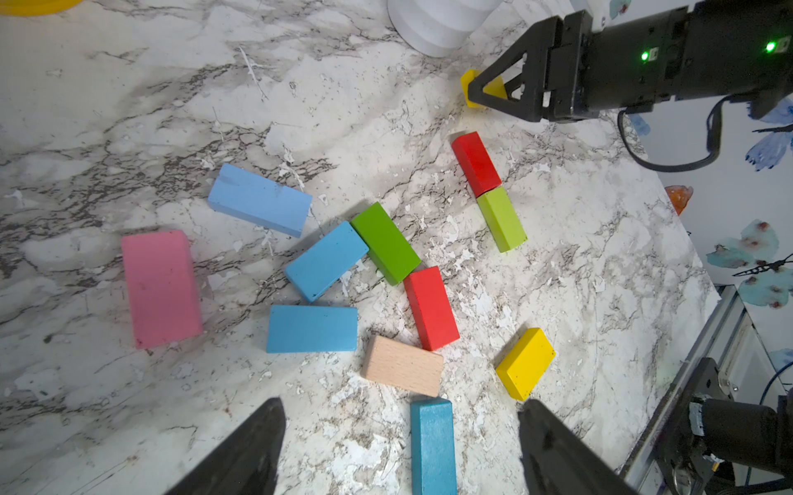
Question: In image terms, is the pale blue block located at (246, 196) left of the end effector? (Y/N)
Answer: Y

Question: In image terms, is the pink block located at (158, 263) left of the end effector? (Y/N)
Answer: Y

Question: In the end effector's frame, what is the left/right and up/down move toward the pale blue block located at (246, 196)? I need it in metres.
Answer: To center the pale blue block located at (246, 196) on the tool axis, the gripper moves 0.104 metres left and 0.035 metres up.

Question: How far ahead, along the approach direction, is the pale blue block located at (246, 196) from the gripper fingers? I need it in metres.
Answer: Depth-wise, along the approach, the pale blue block located at (246, 196) lies in front of the fingers by 0.121 metres.

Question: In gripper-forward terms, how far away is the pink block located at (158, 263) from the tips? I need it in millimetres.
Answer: In the gripper's forward direction, the gap from the tips to the pink block located at (158, 263) measures 77 millimetres.

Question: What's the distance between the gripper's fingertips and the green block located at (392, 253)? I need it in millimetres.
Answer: The distance from the fingertips to the green block located at (392, 253) is 137 millimetres.

